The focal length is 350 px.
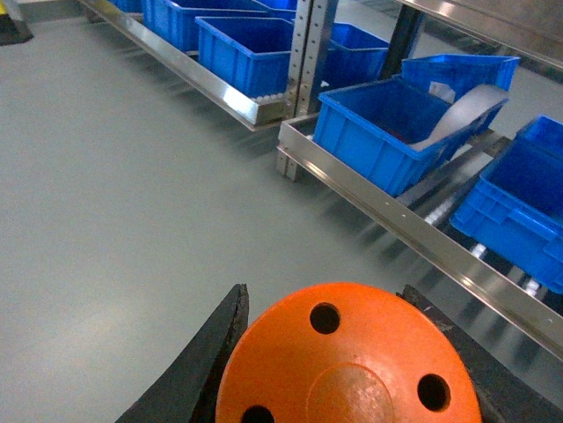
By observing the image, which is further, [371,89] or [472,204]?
[371,89]

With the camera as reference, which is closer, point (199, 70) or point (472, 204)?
point (472, 204)

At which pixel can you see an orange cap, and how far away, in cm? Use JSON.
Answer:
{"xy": [347, 357], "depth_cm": 6.4}

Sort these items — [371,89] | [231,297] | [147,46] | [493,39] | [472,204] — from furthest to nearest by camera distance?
[147,46] → [371,89] → [472,204] → [493,39] → [231,297]

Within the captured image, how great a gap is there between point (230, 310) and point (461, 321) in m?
1.306

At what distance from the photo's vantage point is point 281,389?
0.203ft

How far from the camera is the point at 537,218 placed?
849mm

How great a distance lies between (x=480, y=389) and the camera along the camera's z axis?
62 mm

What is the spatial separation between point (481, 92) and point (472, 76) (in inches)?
3.96

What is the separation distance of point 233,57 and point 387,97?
23.91 inches

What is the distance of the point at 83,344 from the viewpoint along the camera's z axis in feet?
3.229

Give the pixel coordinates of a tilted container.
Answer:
[405,123]

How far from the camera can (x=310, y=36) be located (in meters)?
1.107

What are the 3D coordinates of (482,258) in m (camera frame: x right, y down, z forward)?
(0.550, 0.112, 0.987)

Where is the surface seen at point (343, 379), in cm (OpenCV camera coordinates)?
(1.0, 2.8, 6.2)

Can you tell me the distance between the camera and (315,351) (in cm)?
6.5

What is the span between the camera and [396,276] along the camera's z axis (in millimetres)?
1286

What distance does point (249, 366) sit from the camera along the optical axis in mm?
60

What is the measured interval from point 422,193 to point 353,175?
217 millimetres
